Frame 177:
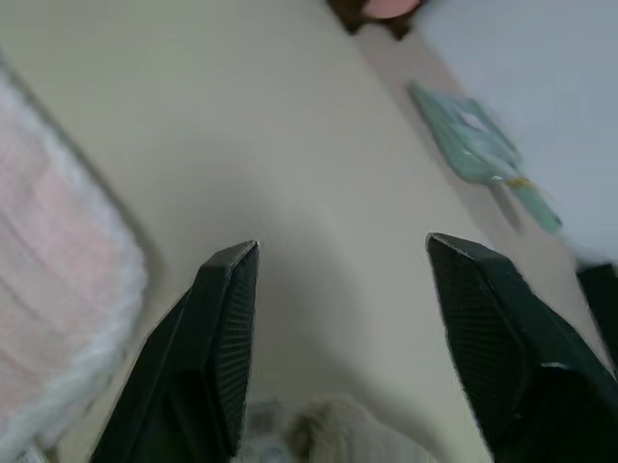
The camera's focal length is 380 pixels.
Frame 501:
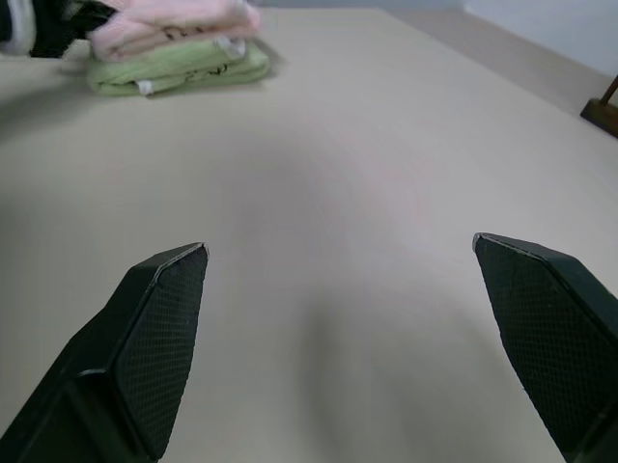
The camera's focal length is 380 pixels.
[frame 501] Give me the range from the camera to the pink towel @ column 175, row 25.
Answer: I'd estimate 376 millimeters.
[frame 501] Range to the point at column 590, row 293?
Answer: About 65 millimeters.
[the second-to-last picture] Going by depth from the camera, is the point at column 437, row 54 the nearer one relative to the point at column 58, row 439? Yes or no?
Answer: No
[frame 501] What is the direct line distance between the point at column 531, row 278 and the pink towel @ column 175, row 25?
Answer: Straight line: 408 millimeters.
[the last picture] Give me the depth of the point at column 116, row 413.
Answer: Roughly 58 millimeters from the viewpoint.
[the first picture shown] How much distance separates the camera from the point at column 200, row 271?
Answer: It's 77 millimeters away.
